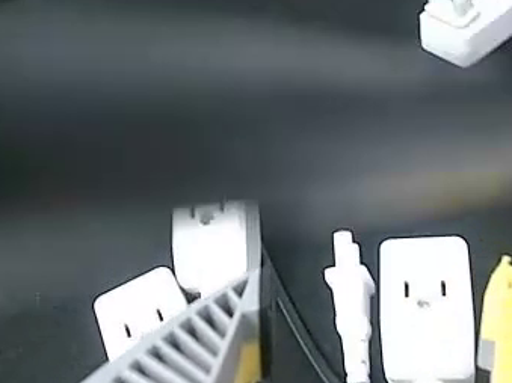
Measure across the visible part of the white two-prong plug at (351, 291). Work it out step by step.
Actual size ~ 5.0 cm
Edges: (339, 230), (369, 376)
Size in the image = sqrt((369 - 339)**2 + (376 - 230)**2) = 149 px
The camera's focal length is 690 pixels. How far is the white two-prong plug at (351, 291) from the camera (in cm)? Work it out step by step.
Distance from the camera = focal length * actual size / size in the image = 690 * 5.0 / 149 = 23.2 cm
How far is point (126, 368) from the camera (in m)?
0.097
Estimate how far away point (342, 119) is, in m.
0.309
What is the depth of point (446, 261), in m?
0.229
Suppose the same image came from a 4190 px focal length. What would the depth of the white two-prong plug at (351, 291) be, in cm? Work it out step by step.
Distance from the camera = focal length * actual size / size in the image = 4190 * 5.0 / 149 = 140.6 cm
